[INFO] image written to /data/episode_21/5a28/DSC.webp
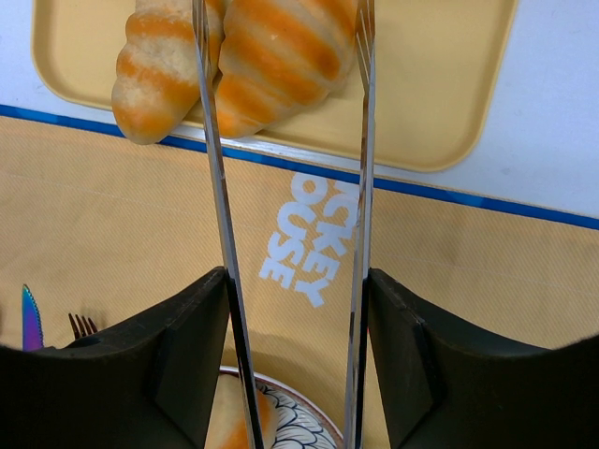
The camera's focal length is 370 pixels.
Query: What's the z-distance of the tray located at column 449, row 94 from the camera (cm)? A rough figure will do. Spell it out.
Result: twenty-four centimetres
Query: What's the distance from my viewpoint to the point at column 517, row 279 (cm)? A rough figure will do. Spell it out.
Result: twenty-six centimetres
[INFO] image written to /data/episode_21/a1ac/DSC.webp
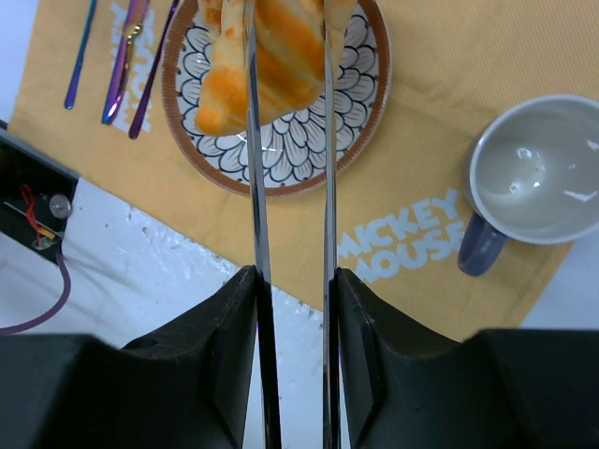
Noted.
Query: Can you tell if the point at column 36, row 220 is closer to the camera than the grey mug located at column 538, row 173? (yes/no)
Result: no
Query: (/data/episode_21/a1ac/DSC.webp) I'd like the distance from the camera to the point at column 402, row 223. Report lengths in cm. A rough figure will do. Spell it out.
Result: thirty-two centimetres
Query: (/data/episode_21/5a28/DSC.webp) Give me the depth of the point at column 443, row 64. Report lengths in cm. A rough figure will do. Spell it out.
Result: twenty-four centimetres
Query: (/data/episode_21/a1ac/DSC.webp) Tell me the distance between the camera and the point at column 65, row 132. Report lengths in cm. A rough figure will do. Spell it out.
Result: forty-two centimetres
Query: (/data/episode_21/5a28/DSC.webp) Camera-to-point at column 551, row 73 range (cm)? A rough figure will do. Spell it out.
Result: twenty-three centimetres
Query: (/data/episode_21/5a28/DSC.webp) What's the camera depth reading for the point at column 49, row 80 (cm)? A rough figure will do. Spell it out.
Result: twenty-five centimetres
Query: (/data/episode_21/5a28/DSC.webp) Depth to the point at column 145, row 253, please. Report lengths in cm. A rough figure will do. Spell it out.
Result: twenty-seven centimetres
